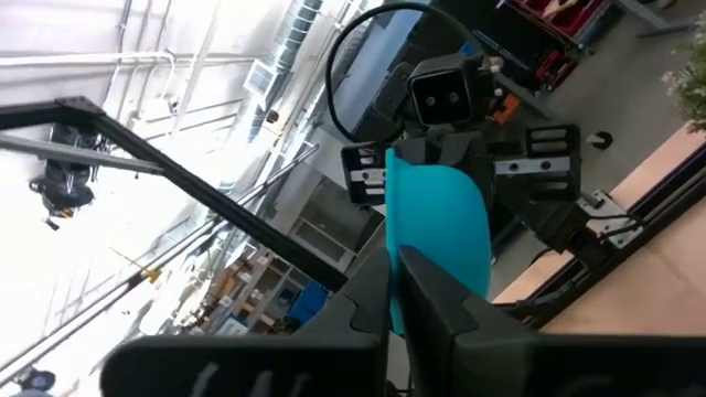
Of the surface at (536, 50) and the surface at (577, 247), the more remote from the camera is the surface at (536, 50).
Of the surface at (97, 108) and the surface at (92, 312), the more remote from the camera is the surface at (92, 312).
Of the surface at (269, 60) and the surface at (667, 292), the more remote from the camera is the surface at (269, 60).
The z-distance from the camera to the surface at (108, 88) is two hundred sixty centimetres.
The actual distance between the surface at (97, 108) and the surface at (667, 292) is close to one hundred six centimetres.
